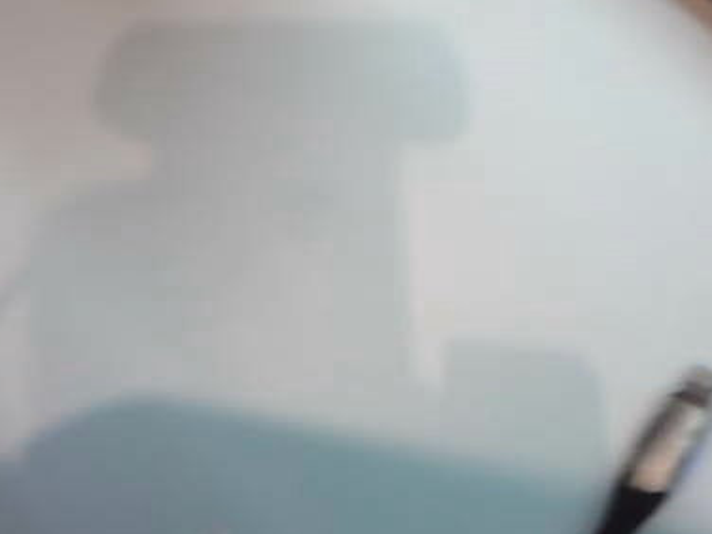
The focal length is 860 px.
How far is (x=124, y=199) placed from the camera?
21.0 centimetres

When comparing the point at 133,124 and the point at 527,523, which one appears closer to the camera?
the point at 527,523

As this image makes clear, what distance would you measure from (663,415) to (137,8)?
0.161 metres

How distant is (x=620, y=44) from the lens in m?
0.192

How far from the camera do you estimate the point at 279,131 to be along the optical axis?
206 millimetres

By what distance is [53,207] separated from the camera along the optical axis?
0.701 ft

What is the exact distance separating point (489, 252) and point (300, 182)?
4.7 cm

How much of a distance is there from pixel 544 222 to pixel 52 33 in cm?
13.4

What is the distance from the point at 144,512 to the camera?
0.620 ft

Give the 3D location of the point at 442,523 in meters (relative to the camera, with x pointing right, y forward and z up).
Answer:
(0.017, 0.174, -0.051)

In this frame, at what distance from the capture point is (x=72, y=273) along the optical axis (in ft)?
0.682

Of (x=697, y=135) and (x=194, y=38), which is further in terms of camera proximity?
(x=194, y=38)

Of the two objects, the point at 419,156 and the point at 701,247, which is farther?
the point at 419,156

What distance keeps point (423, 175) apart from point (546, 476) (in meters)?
0.071

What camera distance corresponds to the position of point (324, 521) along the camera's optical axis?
180mm

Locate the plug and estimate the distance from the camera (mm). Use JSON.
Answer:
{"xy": [673, 442], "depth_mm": 168}

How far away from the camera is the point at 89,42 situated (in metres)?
0.224

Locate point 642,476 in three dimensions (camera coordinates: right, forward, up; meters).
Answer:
(0.056, 0.167, -0.041)
